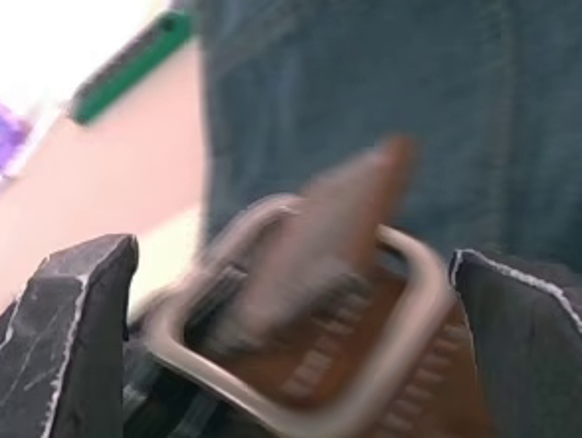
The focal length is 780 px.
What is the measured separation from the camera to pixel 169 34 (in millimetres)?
578

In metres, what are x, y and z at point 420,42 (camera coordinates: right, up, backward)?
(0.047, 0.064, -0.282)

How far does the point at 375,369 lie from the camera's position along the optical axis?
122mm

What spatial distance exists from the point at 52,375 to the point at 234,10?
0.323 meters

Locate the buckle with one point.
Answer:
(297, 326)

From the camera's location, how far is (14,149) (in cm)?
76.7

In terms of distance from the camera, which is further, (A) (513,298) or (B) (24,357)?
(A) (513,298)

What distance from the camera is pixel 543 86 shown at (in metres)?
0.233

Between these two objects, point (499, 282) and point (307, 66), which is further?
point (307, 66)

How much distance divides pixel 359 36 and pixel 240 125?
0.240ft

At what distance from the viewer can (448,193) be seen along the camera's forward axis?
0.238m

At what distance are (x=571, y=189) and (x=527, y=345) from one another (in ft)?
0.402

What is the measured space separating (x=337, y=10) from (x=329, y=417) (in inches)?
8.83

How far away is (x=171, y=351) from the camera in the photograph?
14.0 cm

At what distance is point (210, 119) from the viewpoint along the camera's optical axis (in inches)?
14.38

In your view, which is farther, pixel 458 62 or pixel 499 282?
pixel 458 62

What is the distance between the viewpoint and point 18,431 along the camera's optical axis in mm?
62

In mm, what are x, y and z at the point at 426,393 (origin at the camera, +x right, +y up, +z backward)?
(20, -26, -118)
